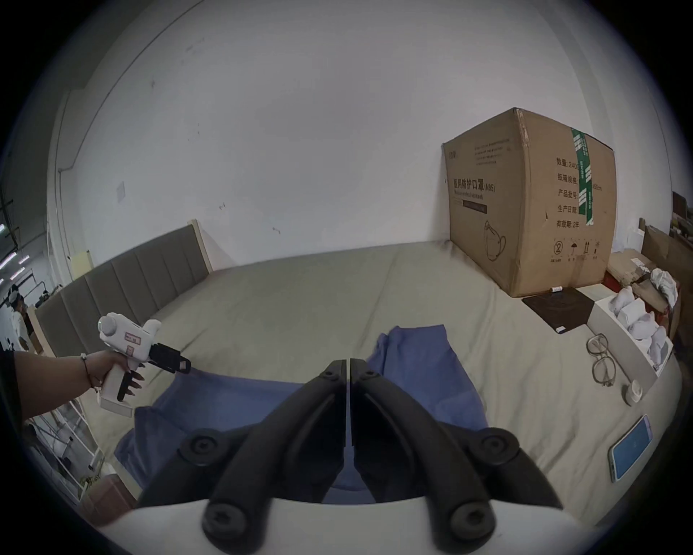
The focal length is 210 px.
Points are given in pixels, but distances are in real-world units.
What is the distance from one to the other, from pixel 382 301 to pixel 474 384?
32.2 cm

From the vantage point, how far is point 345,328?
0.467m

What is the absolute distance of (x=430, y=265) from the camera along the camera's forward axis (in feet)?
2.332

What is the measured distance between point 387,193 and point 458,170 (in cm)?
36.3

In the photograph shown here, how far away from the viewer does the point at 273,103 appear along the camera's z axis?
0.783 metres

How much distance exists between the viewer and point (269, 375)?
0.357 m

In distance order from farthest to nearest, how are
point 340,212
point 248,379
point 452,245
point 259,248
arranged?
1. point 259,248
2. point 340,212
3. point 452,245
4. point 248,379

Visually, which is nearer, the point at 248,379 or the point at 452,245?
the point at 248,379

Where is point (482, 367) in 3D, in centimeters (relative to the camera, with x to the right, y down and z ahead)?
(24.0, 15.8, 28.7)

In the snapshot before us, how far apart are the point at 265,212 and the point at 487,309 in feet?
3.645

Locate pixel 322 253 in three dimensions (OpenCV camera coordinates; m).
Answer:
(-0.128, -0.126, 1.067)

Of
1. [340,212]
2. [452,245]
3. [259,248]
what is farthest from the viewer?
[259,248]

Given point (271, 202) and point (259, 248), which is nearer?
point (271, 202)

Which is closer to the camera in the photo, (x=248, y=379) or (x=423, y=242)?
(x=248, y=379)

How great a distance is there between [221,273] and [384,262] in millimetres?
975

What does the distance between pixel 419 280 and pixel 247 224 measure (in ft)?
3.261

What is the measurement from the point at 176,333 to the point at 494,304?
3.252 feet

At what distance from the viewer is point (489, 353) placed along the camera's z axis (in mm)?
308

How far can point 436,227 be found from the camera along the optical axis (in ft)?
3.214

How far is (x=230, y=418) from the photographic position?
0.260 meters

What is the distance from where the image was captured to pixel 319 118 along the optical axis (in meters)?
0.812

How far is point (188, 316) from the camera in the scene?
0.640m

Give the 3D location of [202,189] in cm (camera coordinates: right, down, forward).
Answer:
(-91.7, -56.4, 101.6)
